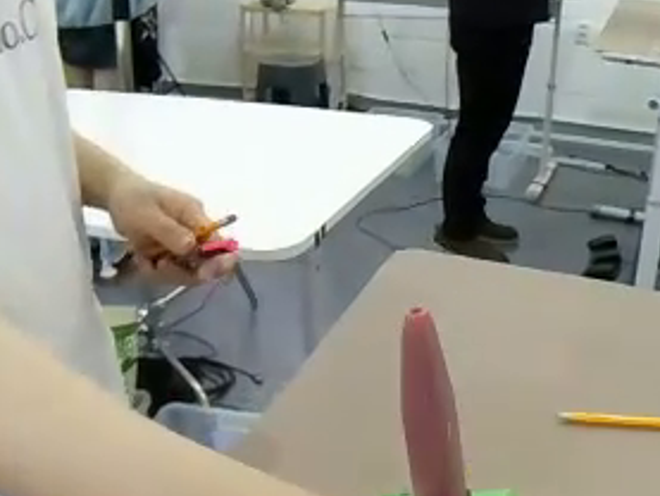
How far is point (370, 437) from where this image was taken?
685 millimetres

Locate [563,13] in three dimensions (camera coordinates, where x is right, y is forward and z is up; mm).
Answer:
(1101, 3975, 1150)

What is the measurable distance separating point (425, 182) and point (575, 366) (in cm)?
301.0

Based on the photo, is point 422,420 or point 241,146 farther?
point 241,146

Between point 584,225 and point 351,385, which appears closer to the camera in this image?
point 351,385

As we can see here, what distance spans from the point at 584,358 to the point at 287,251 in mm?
382

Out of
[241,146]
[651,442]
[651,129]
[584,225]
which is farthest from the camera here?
[651,129]

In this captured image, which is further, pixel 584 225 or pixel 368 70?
pixel 368 70

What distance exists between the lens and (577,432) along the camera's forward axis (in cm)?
68.4

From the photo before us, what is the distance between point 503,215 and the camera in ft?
11.357

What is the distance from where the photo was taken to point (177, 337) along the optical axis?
2.567 m

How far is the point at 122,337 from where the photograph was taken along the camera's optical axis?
188.6 centimetres

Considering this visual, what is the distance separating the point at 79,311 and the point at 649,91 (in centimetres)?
380.2

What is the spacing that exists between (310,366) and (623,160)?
3.575 m

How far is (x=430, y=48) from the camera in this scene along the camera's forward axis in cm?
415.5

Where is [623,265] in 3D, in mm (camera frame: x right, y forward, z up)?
(1053, 2994, -56)

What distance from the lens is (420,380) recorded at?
0.443 ft

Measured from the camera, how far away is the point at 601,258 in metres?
3.015

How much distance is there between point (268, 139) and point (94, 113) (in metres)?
0.387

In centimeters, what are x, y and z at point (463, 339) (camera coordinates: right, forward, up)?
(12.8, 82.2, -8.8)

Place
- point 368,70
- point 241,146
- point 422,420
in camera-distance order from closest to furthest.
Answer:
point 422,420, point 241,146, point 368,70

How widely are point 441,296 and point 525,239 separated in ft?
7.927

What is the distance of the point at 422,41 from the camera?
4.145 metres
